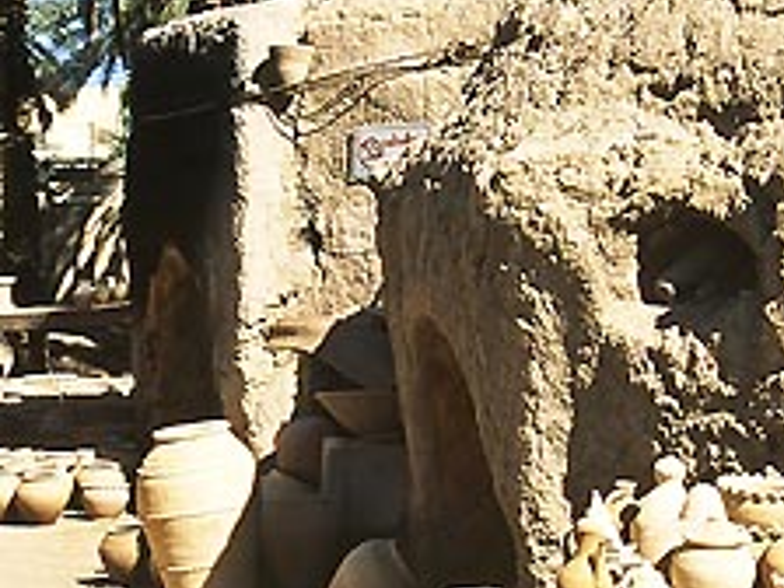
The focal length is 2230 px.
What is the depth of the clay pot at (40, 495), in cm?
1058.6
